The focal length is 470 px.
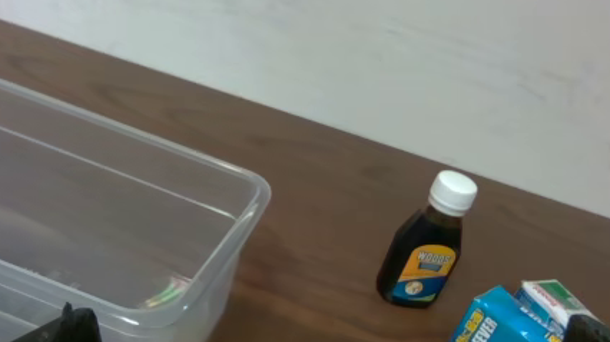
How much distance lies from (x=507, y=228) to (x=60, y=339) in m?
0.503

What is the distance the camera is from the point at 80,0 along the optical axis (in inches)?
24.33

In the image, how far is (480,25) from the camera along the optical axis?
0.527 m

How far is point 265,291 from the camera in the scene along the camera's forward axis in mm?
339

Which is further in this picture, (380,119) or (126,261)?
(380,119)

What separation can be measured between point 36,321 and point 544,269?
439 mm

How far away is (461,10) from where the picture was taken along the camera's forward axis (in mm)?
524

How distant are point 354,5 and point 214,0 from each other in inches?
6.80

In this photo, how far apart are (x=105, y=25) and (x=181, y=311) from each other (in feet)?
1.788

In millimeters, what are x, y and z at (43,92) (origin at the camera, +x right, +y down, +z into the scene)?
(-279, -84, 513)

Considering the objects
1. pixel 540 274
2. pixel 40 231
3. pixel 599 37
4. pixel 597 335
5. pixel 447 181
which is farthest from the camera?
pixel 599 37

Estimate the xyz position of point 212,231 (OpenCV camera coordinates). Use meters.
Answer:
(-0.061, 0.040, 0.313)

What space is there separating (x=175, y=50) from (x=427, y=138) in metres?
0.348

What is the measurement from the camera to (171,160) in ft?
0.977

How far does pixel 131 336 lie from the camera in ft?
0.594

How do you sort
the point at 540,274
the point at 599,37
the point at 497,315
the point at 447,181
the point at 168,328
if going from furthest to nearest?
the point at 599,37 → the point at 540,274 → the point at 447,181 → the point at 497,315 → the point at 168,328

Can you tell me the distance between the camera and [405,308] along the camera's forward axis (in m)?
0.358

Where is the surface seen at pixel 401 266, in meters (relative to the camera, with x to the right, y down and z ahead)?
(0.072, 0.071, 0.338)

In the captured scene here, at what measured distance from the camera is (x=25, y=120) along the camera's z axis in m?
0.313

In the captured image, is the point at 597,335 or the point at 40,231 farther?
the point at 40,231

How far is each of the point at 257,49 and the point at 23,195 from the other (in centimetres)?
33.4

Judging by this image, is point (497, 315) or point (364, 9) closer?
point (497, 315)

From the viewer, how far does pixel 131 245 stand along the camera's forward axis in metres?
0.337
